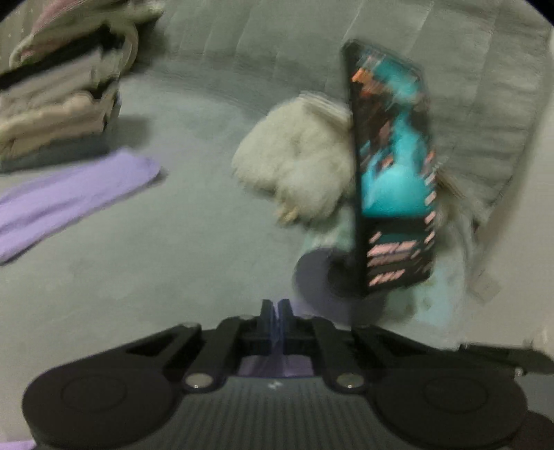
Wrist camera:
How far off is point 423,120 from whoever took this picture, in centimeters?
14.8 centimeters.

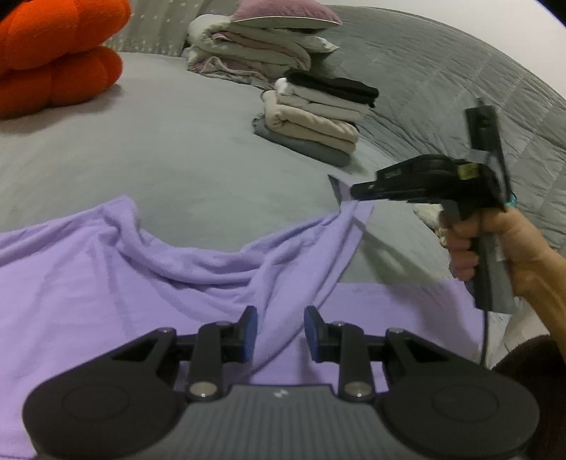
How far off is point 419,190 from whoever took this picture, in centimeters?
20.1 centimeters.

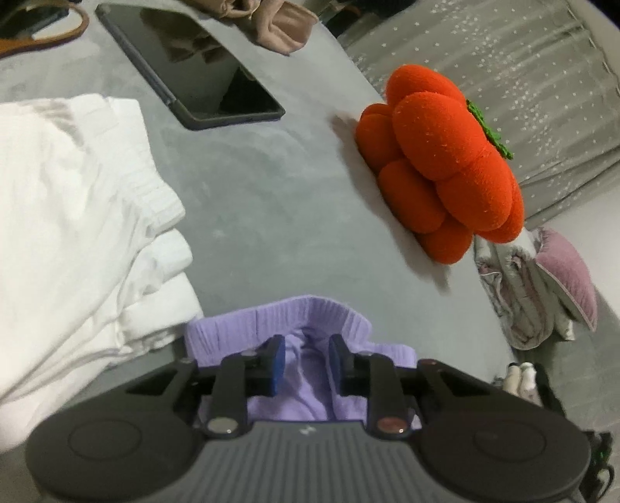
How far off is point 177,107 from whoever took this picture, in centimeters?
18.9 centimeters.

